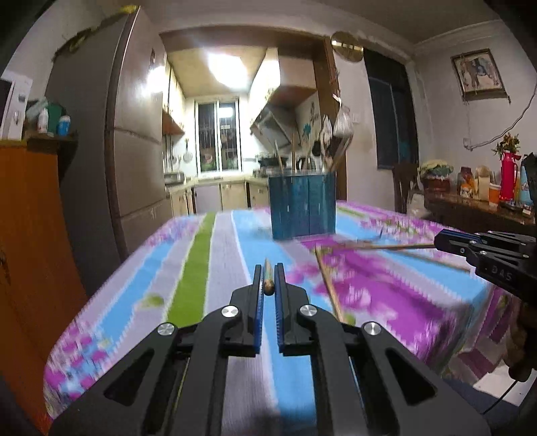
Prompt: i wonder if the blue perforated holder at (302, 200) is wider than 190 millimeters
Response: nope

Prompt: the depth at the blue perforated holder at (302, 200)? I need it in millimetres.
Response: 415

